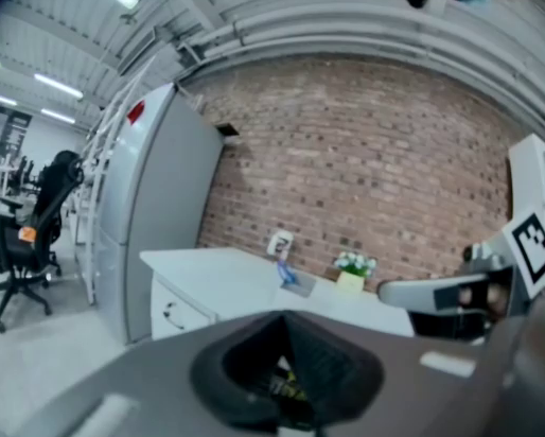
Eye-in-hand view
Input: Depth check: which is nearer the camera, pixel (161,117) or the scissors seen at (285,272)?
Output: the scissors seen at (285,272)
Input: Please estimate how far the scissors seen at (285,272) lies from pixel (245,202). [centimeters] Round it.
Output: about 70 centimeters
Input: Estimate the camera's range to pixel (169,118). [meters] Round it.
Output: about 0.68 meters
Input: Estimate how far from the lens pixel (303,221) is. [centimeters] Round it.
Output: about 89 centimeters
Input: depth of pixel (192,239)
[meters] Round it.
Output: about 1.04 meters
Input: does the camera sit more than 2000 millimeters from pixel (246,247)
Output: no
